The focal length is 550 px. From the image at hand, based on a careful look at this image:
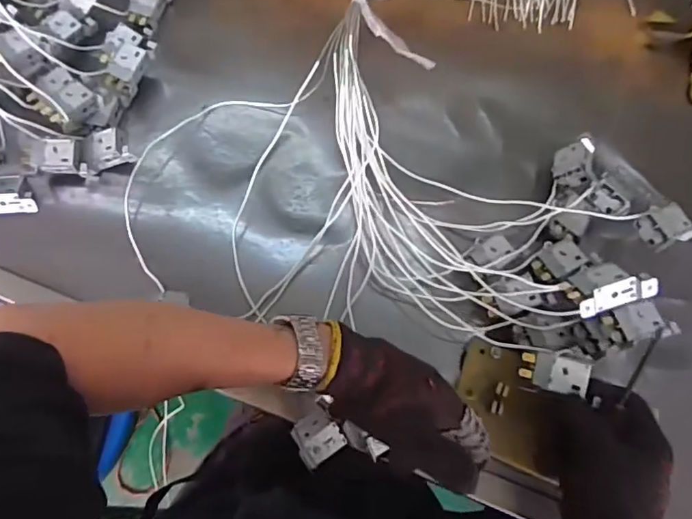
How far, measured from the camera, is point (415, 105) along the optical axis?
657mm

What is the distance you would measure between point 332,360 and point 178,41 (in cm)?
49.6

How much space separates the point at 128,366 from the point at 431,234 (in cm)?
32.3

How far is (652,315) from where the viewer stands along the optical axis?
519 millimetres

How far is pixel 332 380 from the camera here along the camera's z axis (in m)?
0.398

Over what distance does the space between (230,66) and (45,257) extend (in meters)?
0.324

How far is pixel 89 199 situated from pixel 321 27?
360mm

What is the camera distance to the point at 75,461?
0.281 m

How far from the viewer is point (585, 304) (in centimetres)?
50.2

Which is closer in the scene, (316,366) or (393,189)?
(316,366)

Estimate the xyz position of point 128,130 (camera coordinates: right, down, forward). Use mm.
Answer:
(-251, -150, 604)

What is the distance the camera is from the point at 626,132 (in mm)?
700

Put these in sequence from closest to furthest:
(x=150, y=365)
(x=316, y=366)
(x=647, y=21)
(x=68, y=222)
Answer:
(x=150, y=365), (x=316, y=366), (x=68, y=222), (x=647, y=21)

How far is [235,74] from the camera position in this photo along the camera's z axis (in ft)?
2.201

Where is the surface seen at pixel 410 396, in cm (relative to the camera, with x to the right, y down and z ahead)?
(4.5, 9.9, 41.2)

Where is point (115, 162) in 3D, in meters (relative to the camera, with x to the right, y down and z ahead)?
(-0.250, -0.105, 0.566)

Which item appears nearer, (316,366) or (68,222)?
(316,366)

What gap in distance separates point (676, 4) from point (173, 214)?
700 millimetres

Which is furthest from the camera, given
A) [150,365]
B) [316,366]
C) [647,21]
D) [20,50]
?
[647,21]

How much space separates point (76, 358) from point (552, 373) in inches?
15.24

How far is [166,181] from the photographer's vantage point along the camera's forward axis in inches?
22.82

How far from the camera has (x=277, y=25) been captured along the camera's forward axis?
2.277 ft

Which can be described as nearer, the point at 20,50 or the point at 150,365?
the point at 150,365
